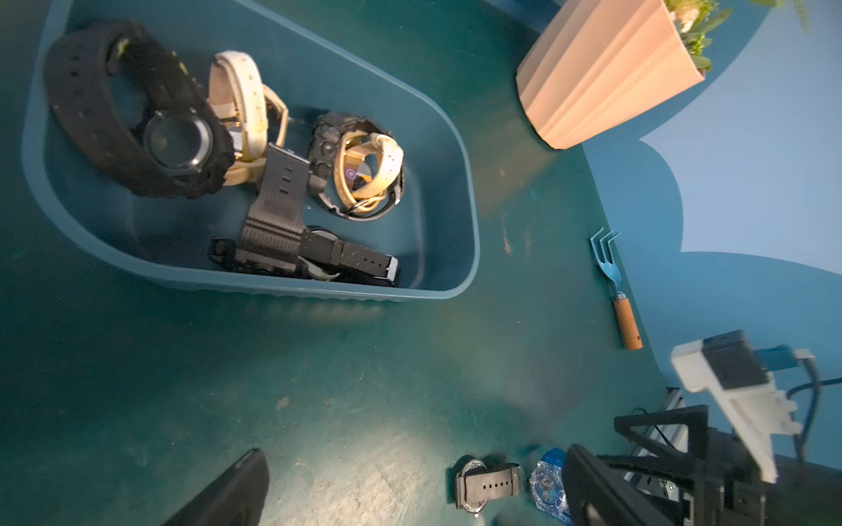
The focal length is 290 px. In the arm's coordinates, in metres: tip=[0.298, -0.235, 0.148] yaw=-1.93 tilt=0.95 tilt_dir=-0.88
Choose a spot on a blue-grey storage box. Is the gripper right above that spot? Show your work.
Blue-grey storage box: pixel (469, 218)
Spot straight below the gripper: (304, 412)
Error right in the picture: about 0.102 m
Error up in the picture: about 0.139 m
Picture right, in the arm's axes = (cos(yaw), sin(yaw)) = (cos(-1.93), sin(-1.93)) = (-0.352, -0.936)
Picture up, in the arm's axes = (-sin(yaw), cos(yaw)) = (0.936, -0.352)
Move = error right * picture right + error up * picture up = 0.102 * (-0.352, -0.936) + 0.139 * (0.936, -0.352) = (0.094, -0.144) m
Target = tip + move = (0.298, -0.235) + (0.094, -0.144) = (0.392, -0.379) m
Distance to move = sqrt(0.094^2 + (-0.144)^2) = 0.172 m
Lined up (within 0.02 m)? 0.172 >= 0.02, so no
